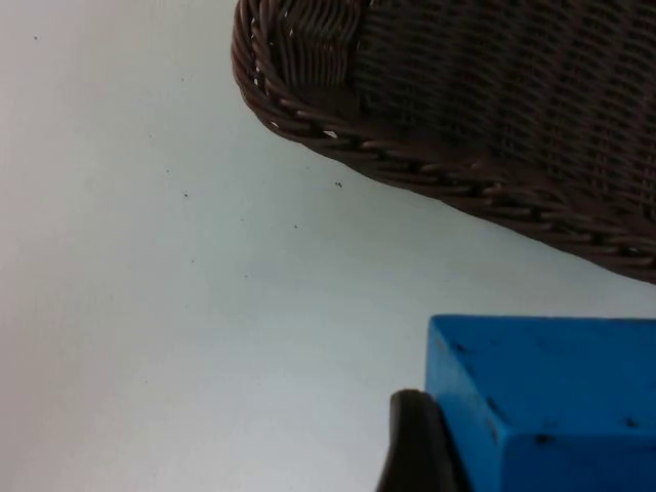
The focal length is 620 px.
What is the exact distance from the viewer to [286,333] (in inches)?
11.59

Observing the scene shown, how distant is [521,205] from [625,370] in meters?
0.15

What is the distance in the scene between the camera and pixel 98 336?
0.29 metres

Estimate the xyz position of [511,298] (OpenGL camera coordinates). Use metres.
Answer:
(0.087, -0.016, -0.296)

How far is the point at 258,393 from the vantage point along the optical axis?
0.29 meters

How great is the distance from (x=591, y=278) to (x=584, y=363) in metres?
0.22

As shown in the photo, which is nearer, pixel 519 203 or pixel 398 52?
pixel 519 203

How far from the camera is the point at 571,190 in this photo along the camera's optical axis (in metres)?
0.28

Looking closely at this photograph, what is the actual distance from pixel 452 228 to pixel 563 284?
58mm

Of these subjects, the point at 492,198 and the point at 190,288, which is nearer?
the point at 492,198

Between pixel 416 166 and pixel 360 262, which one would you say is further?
pixel 360 262

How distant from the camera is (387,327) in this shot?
29.5 centimetres

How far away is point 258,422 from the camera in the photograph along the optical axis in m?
0.29

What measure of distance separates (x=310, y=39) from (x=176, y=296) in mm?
131

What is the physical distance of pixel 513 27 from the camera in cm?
29.3

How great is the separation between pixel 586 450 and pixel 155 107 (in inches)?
10.65

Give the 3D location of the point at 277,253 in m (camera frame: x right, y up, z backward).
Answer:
(-0.024, 0.005, -0.297)

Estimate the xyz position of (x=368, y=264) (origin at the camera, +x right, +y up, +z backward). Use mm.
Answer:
(20, 0, -297)

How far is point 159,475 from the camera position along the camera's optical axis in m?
0.29

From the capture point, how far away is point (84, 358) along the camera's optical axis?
0.961ft
